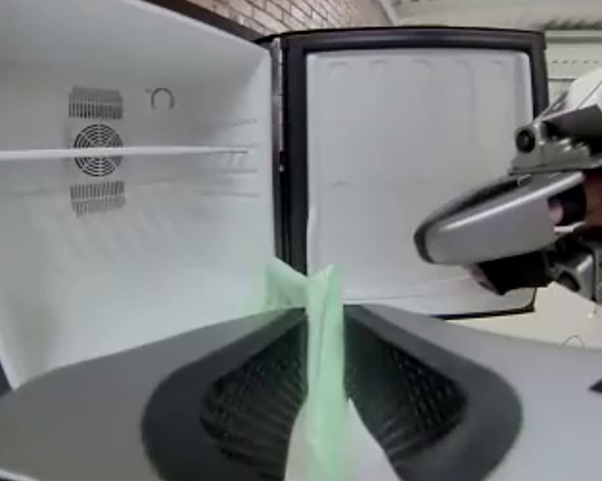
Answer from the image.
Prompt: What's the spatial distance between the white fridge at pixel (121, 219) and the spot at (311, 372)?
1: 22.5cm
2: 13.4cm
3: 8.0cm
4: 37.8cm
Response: 4

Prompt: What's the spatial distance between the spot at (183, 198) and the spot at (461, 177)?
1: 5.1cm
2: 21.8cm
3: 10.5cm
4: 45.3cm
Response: 4

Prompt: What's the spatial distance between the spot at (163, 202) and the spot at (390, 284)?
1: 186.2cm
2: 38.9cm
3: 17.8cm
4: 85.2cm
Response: 2

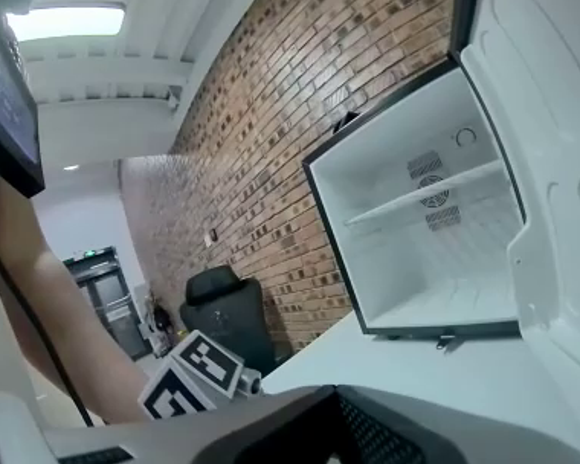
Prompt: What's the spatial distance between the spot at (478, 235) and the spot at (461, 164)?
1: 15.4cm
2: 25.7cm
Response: 1

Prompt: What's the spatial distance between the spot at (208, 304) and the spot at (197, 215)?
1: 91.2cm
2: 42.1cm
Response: 1

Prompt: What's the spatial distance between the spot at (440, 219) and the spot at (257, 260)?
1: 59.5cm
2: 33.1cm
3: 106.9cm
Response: 3

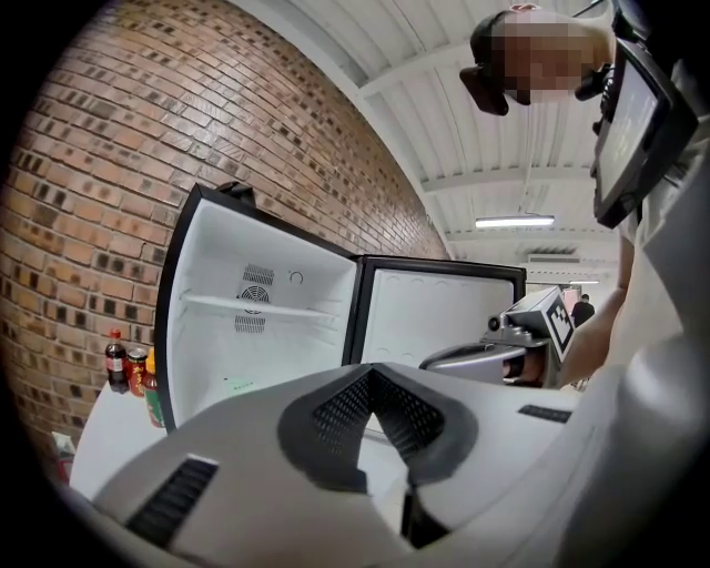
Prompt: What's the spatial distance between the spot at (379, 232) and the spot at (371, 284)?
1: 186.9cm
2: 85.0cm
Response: 2

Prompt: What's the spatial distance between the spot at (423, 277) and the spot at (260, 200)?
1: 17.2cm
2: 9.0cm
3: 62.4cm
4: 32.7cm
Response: 3

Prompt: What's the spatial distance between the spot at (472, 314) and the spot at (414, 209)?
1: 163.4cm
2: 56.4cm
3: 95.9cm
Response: 1

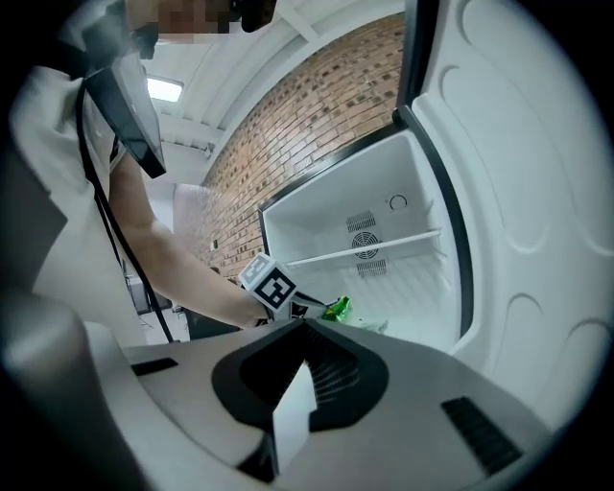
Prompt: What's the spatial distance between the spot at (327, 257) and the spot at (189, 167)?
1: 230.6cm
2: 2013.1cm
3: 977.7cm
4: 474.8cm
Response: 1

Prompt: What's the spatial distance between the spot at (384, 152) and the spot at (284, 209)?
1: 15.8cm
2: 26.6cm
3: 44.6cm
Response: 2

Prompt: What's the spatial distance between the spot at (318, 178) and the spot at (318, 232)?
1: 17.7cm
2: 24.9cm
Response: 2

